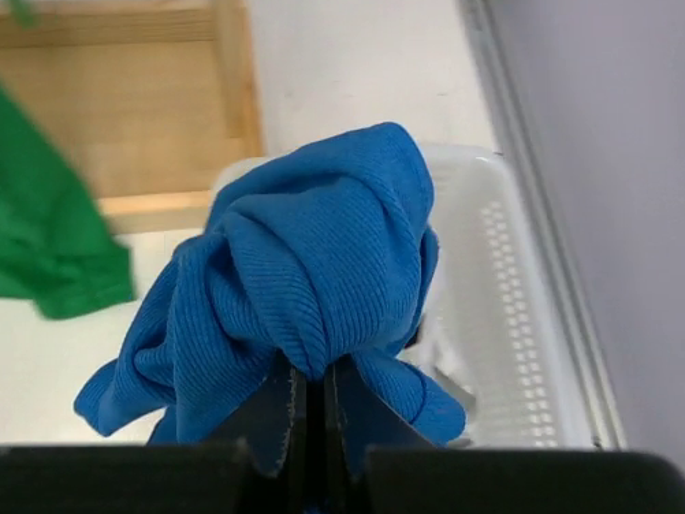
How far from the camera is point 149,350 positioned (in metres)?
0.148

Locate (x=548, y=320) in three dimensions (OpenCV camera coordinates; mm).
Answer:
(171, 53, 448)

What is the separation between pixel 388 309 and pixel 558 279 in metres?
0.524

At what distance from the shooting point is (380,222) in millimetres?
128

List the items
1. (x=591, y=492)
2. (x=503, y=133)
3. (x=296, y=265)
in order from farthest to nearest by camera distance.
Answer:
1. (x=503, y=133)
2. (x=296, y=265)
3. (x=591, y=492)

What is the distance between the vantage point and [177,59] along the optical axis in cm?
58.8

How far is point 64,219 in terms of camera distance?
44.3cm

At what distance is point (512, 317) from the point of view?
0.477 metres

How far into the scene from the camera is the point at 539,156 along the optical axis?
649mm

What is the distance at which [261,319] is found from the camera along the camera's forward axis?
0.394 feet

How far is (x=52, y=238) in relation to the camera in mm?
448

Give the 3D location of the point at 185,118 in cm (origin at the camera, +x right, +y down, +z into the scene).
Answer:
(-16.6, -14.6, 56.7)

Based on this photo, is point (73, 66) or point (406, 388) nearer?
point (406, 388)

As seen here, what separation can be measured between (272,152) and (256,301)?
18.64 inches

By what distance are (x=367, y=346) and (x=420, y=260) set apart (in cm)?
2.6

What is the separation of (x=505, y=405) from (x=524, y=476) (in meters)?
0.487

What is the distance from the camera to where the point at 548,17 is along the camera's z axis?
0.636m

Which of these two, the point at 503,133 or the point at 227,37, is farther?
the point at 503,133

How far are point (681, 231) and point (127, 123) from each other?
54.0 cm

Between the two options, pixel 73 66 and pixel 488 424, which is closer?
pixel 488 424

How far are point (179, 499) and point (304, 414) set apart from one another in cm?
6.2

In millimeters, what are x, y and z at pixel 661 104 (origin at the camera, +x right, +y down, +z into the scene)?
(284, -136, 491)

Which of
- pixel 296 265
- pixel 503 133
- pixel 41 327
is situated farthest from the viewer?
pixel 503 133
